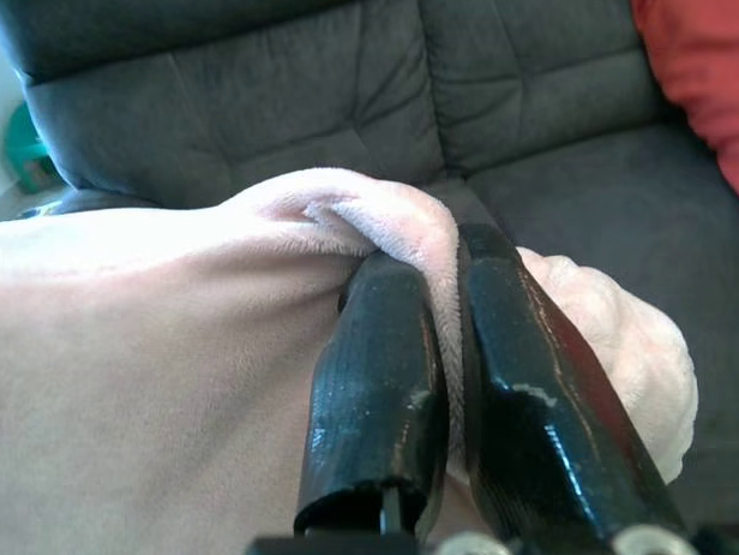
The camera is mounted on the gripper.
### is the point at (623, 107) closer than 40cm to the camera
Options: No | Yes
No

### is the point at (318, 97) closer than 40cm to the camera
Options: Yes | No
No

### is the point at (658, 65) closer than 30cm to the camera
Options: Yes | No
No

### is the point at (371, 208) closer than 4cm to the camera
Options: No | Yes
No

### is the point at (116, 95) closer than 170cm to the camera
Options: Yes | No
Yes

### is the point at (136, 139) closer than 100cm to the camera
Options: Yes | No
Yes

